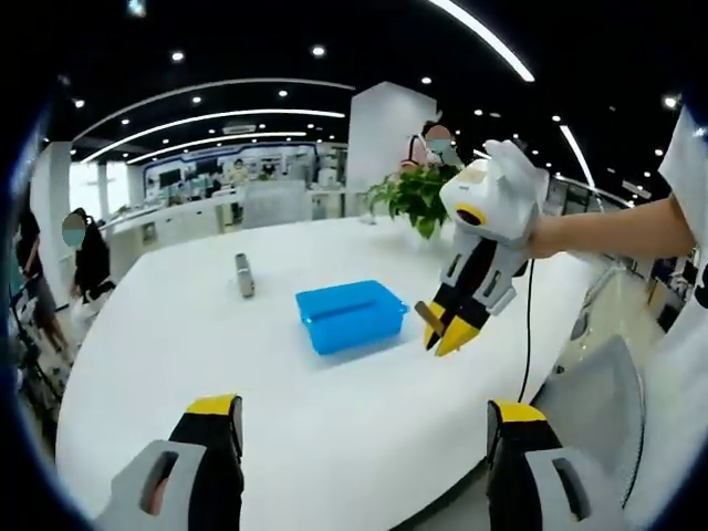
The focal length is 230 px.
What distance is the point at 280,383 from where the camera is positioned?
29.5 cm

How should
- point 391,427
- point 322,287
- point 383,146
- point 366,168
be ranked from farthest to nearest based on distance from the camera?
point 366,168 > point 383,146 > point 322,287 > point 391,427

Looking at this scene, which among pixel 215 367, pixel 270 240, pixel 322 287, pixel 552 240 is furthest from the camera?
pixel 270 240

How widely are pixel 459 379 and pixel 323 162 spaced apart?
5.502 m

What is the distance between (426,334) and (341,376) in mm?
154

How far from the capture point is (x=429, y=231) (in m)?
0.729

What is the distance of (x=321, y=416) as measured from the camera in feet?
0.838

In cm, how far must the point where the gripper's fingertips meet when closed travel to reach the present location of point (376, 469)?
16.2

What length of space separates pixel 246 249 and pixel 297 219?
83.4 centimetres

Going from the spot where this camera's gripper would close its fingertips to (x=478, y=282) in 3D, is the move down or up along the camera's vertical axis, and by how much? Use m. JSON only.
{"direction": "up", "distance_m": 0.062}

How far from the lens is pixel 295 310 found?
45.7cm

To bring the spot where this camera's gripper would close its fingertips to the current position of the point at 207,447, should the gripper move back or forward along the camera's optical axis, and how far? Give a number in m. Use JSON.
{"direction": "back", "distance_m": 0.063}

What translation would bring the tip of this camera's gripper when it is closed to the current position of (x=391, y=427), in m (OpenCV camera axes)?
(0.027, 0.113, 0.131)

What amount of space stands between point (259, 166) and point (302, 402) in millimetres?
5421

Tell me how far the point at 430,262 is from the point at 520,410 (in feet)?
2.218

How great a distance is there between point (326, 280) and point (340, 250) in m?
0.219

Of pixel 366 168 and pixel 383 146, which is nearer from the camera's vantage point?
pixel 383 146

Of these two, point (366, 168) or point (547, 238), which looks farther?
point (366, 168)

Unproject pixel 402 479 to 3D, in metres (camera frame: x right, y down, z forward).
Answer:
(0.038, 0.207, 0.184)

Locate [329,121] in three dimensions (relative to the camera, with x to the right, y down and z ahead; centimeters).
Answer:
(-83.6, -370.8, 422.5)

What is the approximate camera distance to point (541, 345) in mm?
374

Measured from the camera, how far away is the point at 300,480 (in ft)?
0.577

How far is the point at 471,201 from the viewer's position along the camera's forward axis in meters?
0.153

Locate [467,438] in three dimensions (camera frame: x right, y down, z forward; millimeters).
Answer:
(125, 189, 225)

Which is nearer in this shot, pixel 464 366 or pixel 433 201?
pixel 464 366

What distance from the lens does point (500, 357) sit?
0.353 meters

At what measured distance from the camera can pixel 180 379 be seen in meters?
0.259
